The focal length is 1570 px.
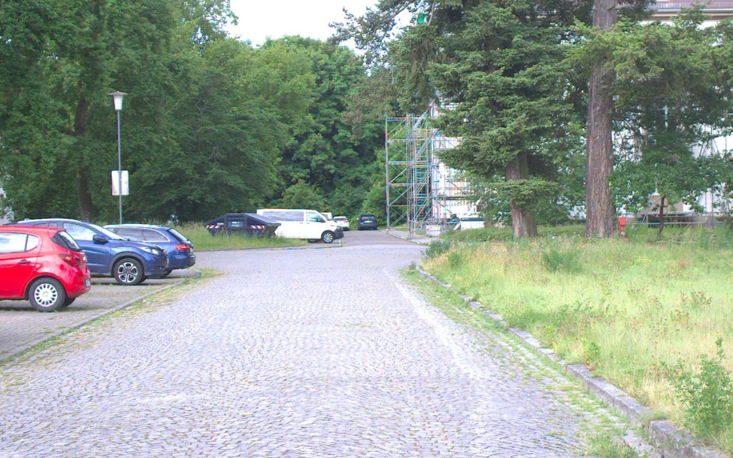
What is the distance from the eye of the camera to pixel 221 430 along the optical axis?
11.4 metres

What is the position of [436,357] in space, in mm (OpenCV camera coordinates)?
(762, 1389, 17082)

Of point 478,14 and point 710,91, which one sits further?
point 478,14

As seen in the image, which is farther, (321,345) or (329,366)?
(321,345)

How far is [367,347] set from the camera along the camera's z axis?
18.1 meters

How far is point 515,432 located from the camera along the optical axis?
37.0 feet

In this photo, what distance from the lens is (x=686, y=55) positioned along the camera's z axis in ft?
142

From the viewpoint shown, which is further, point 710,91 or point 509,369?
point 710,91

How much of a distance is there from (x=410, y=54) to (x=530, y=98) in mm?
4084

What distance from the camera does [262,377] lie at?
15042 mm

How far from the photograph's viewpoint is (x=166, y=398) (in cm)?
1373

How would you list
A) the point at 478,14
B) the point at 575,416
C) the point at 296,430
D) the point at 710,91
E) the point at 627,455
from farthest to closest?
1. the point at 478,14
2. the point at 710,91
3. the point at 575,416
4. the point at 296,430
5. the point at 627,455

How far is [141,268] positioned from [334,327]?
1648 centimetres

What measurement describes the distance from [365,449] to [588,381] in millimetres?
4645

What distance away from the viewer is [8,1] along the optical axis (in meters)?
55.3

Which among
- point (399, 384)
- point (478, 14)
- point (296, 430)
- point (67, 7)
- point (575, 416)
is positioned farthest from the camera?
point (67, 7)

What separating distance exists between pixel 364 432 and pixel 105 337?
11198 mm

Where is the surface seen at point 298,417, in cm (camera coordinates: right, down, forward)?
(-52, 141, 1188)

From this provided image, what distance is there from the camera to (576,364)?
15.6m

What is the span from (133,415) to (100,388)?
7.10 feet

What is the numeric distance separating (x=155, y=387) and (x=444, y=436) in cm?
423

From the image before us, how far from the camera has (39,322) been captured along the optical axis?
81.0 feet

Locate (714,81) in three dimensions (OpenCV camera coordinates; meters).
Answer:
(10.02, -4.22, 45.15)
